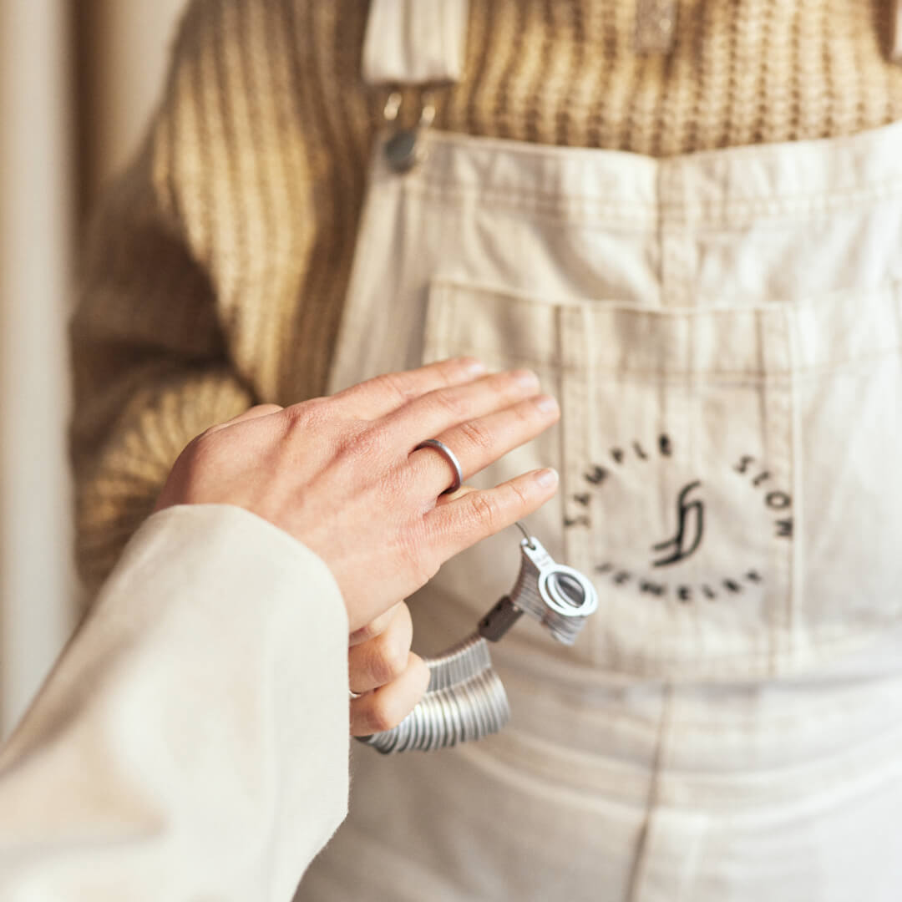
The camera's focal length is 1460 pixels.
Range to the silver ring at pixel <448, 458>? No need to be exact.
20 inches
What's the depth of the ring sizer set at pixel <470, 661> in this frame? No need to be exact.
21 inches
